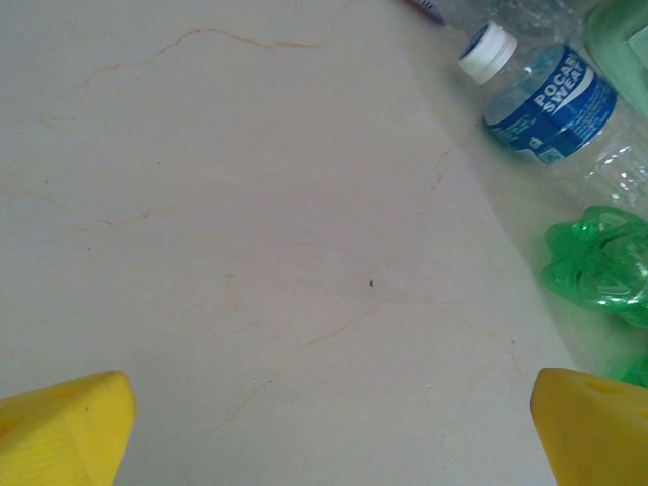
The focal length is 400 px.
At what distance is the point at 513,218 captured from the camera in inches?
10.25

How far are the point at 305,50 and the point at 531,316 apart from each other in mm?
208

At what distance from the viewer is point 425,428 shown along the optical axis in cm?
18.9

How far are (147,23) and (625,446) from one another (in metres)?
0.232

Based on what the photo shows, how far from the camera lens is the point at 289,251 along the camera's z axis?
187 millimetres

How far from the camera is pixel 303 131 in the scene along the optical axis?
211 mm

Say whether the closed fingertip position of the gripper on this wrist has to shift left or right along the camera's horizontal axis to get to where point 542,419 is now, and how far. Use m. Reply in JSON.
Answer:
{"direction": "right", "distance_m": 0.047}

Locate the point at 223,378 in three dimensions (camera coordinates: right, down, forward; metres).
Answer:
(-0.040, 0.054, 0.158)

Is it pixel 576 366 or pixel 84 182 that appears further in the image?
pixel 576 366

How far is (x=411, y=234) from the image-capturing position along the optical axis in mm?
221

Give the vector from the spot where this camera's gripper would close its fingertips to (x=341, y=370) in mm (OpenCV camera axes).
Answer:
(6, 23, 87)

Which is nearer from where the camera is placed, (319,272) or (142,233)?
(142,233)

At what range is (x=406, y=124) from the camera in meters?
0.245

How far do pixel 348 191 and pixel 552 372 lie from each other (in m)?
0.142

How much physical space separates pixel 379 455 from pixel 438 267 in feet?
0.330

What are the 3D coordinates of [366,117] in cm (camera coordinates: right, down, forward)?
(2.4, -7.3, 23.2)

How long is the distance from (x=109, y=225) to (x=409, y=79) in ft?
0.655

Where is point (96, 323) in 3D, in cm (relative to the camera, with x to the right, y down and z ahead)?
(-8.4, 3.0, 14.6)

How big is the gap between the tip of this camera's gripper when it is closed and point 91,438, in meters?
0.051

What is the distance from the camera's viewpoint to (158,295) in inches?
6.20

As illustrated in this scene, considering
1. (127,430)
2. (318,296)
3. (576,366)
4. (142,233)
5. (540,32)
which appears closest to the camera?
(127,430)

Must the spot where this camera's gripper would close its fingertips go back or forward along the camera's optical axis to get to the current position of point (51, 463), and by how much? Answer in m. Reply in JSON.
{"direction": "back", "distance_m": 0.024}

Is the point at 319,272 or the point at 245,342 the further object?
the point at 319,272

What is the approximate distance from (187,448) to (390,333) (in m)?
0.102

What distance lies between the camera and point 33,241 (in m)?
0.145

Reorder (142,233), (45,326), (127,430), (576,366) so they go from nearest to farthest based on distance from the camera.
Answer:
(127,430)
(45,326)
(142,233)
(576,366)

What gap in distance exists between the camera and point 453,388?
0.663ft
